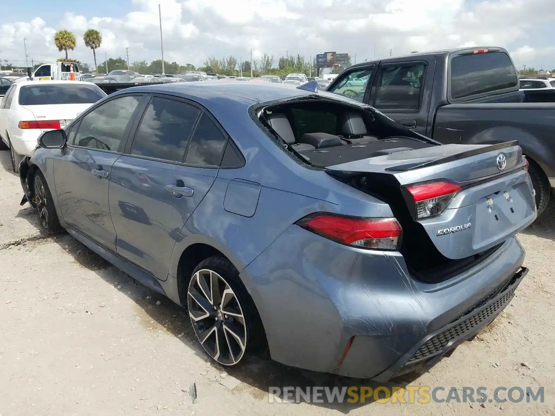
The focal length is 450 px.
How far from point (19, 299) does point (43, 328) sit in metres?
0.57

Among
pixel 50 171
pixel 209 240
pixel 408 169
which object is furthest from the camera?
pixel 50 171

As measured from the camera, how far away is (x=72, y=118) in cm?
743

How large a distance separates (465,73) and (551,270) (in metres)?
2.50

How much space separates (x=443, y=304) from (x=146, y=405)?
1636 mm

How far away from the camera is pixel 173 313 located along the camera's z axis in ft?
11.1

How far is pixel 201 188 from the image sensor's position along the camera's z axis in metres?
2.58

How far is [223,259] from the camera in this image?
2488mm

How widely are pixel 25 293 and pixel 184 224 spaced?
1888mm

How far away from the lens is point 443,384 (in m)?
2.52

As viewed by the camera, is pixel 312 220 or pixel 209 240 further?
pixel 209 240

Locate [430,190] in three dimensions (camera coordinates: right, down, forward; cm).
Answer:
(68, -8, 199)

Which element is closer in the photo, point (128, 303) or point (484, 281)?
point (484, 281)

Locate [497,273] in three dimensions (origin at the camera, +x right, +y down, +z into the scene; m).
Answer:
(1.18, 0.35, 2.39)

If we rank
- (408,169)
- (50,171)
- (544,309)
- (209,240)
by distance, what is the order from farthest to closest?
1. (50,171)
2. (544,309)
3. (209,240)
4. (408,169)

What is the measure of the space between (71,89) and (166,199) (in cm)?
671

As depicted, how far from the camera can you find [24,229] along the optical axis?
16.6 ft

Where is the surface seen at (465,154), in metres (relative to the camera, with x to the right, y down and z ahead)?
(0.94, -0.27, 2.22)

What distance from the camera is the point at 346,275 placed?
77.5 inches

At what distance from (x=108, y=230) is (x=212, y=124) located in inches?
56.1

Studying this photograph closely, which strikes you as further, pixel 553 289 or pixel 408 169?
pixel 553 289

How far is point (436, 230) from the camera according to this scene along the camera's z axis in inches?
78.9

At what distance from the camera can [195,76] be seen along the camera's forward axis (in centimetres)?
3325
